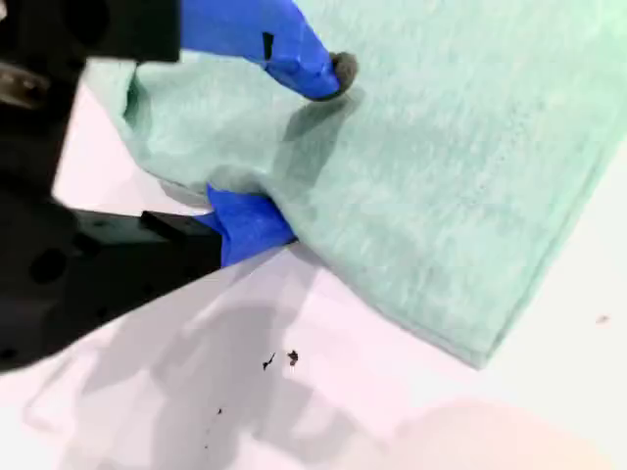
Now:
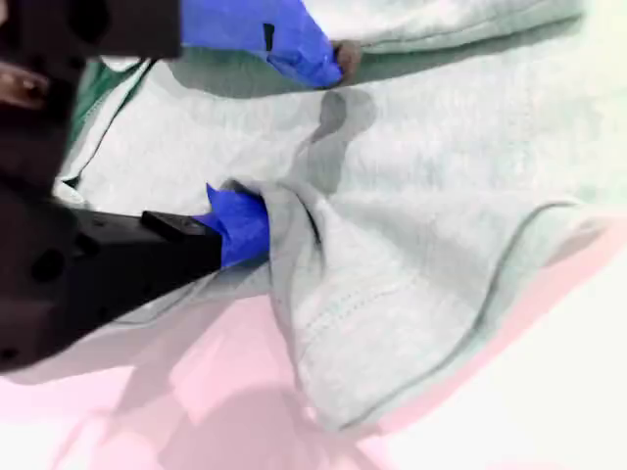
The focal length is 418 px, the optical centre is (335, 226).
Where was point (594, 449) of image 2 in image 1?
out of view
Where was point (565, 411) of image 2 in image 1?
out of view
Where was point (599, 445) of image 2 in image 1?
out of view
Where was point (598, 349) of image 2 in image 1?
out of view
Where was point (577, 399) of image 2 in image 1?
out of view
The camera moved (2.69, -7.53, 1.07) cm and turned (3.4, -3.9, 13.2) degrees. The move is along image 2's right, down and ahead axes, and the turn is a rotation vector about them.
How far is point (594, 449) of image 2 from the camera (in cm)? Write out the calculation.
Same point in image 1: out of view, so can't triangulate
Depth ~ 8.9 cm
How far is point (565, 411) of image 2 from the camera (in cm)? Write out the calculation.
Same point in image 1: out of view, so can't triangulate
Depth ~ 9.3 cm
